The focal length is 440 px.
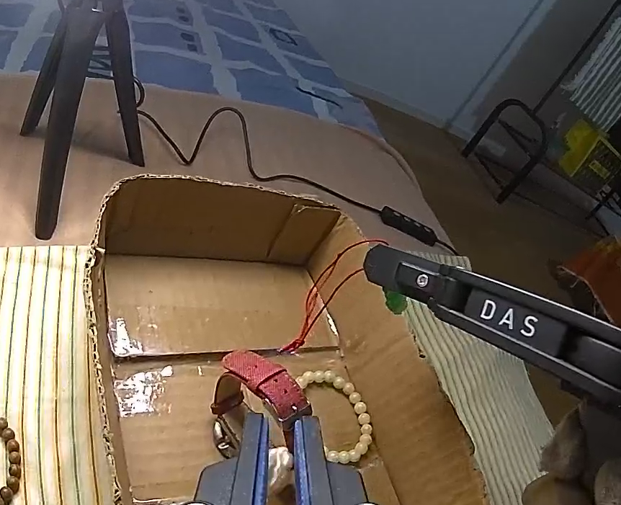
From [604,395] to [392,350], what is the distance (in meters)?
0.178

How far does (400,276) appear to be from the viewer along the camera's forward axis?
0.634 feet

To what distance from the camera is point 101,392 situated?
0.500ft

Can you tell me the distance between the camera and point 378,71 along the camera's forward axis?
1.792m

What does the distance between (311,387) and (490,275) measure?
1.149 metres

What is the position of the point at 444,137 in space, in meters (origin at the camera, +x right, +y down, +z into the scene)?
(0.630, -0.552, 1.992)

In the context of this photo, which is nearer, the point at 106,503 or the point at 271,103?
the point at 106,503

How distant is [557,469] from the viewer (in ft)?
0.426

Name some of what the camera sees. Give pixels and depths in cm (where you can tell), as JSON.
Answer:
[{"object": "red-strap watch", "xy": [259, 383], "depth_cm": 19.0}, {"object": "black tripod", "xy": [81, 77], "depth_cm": 24.1}, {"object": "cream bead bracelet", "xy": [351, 416]}]

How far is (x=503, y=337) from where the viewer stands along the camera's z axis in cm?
11.9

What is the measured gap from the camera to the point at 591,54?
143.3 centimetres

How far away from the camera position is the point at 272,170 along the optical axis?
43.7 cm

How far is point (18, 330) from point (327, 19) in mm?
1666

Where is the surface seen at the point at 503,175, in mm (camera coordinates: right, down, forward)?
(913, -387, 1958)

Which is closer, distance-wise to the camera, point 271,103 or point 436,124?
point 271,103

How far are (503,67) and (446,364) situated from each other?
1997 millimetres

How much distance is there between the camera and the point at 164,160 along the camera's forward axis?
0.377m

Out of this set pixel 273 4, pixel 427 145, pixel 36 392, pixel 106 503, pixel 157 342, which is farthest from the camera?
pixel 427 145
